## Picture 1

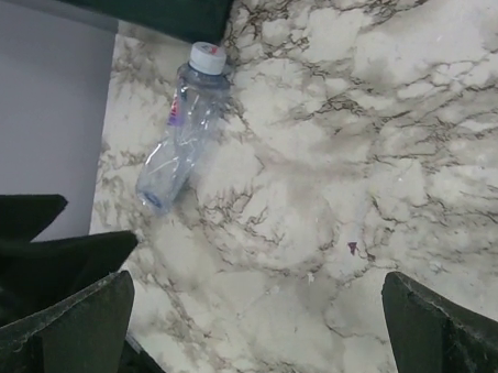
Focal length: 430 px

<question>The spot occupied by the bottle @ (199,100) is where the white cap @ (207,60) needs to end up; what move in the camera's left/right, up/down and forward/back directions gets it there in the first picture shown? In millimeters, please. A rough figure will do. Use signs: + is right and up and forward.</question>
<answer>-12, -28, 30</answer>
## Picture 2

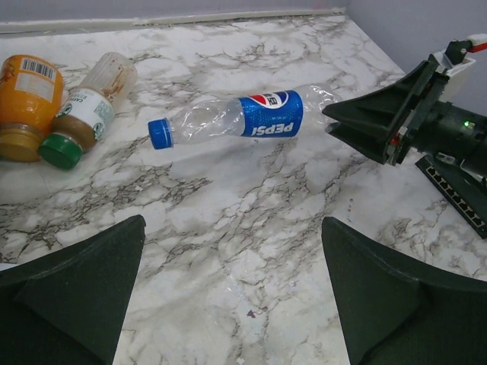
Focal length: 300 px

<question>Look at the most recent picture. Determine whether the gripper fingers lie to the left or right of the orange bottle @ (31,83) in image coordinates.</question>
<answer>right</answer>
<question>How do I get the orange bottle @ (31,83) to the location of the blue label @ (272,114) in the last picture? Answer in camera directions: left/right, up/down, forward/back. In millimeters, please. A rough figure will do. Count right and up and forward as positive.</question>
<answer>271, -33, 11</answer>
